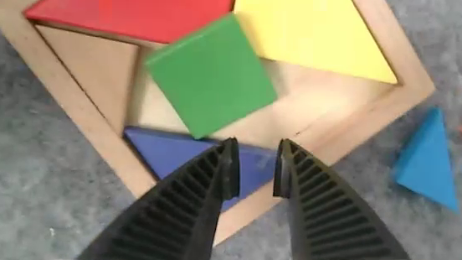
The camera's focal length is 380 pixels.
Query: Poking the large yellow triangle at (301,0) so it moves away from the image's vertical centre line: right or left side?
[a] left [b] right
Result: [a]
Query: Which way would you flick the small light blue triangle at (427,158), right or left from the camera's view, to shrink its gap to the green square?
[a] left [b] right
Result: [a]
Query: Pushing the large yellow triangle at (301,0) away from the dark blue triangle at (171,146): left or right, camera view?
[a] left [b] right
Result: [b]
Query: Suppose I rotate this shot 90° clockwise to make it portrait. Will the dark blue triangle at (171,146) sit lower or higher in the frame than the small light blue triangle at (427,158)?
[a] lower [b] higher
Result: [b]
